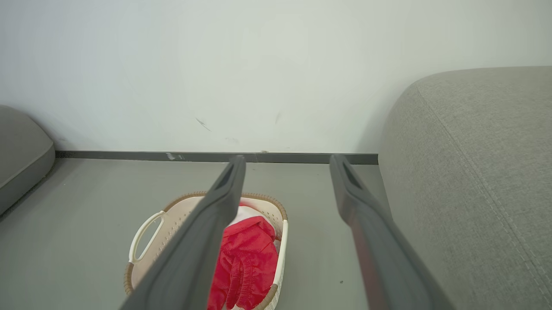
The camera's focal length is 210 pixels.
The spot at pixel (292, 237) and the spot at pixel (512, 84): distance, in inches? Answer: 20.3 inches
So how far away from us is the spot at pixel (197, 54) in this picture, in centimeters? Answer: 54.0 centimeters
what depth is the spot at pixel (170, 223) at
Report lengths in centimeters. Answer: 49.2 centimeters
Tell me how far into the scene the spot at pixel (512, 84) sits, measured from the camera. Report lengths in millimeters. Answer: 301 millimeters
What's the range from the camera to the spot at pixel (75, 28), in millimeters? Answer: 543 millimeters
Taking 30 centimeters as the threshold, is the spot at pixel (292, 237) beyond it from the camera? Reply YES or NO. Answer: YES
